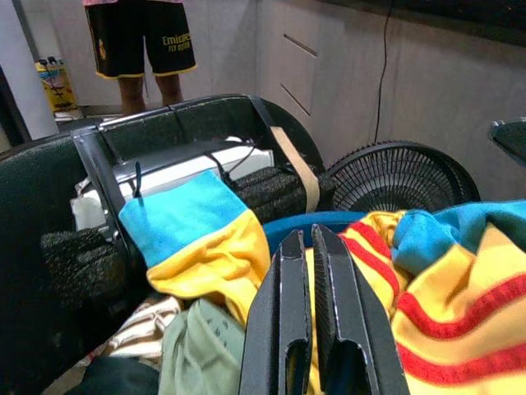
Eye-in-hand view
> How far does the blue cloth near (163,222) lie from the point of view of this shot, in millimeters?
254 millimeters
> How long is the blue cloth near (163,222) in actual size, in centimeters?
9.2 centimeters
